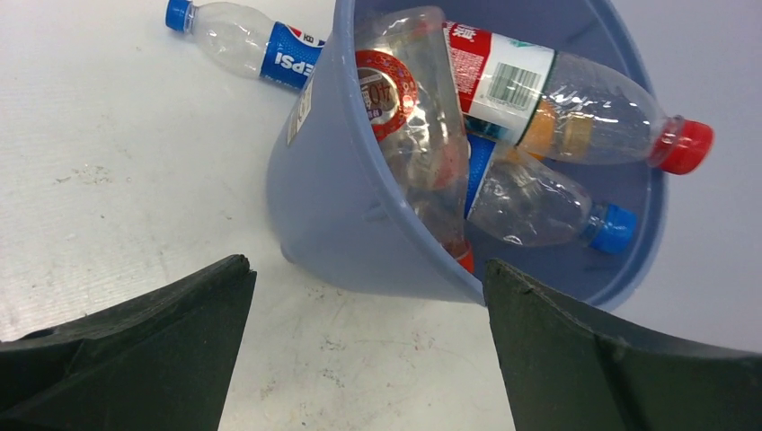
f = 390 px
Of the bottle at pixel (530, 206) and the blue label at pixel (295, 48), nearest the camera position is the bottle.
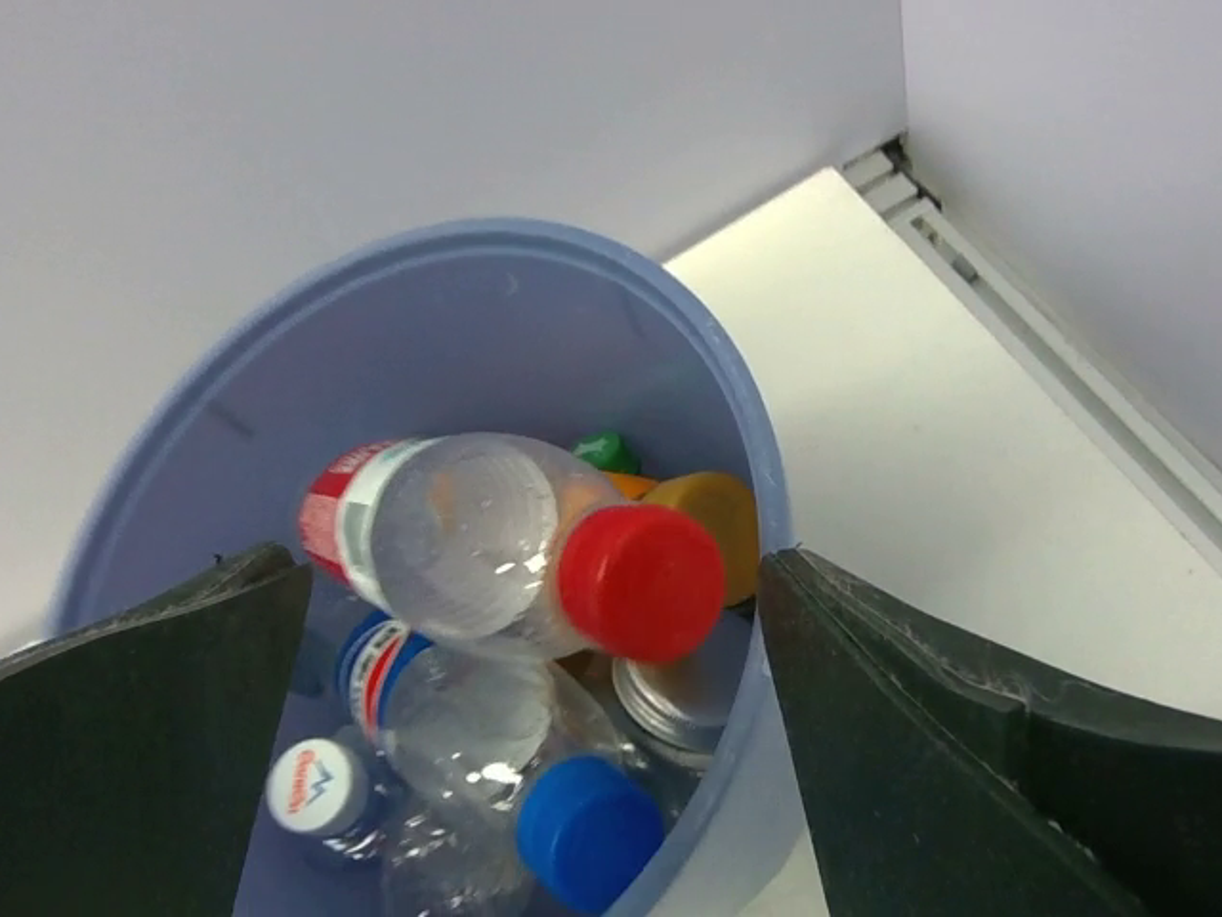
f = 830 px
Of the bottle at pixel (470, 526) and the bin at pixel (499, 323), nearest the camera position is the bottle.
